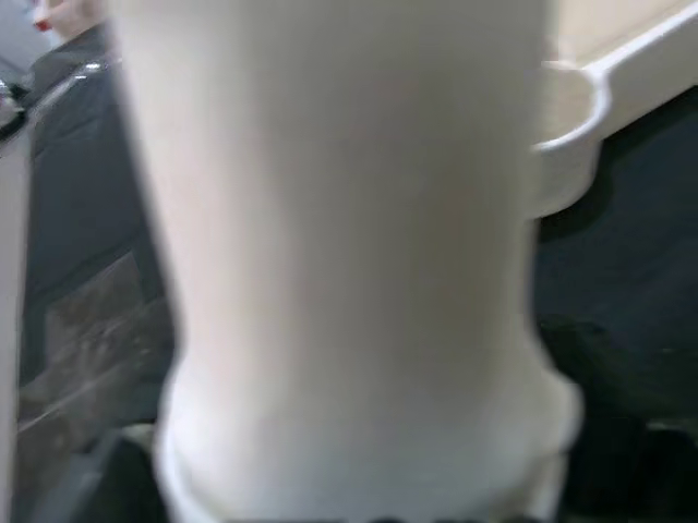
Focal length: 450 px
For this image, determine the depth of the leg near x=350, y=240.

Approximately 8.4 cm

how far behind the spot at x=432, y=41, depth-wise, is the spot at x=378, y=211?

Approximately 3.1 cm

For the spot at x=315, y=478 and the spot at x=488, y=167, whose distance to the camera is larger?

The spot at x=315, y=478

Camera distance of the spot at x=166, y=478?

Approximately 7.2 cm

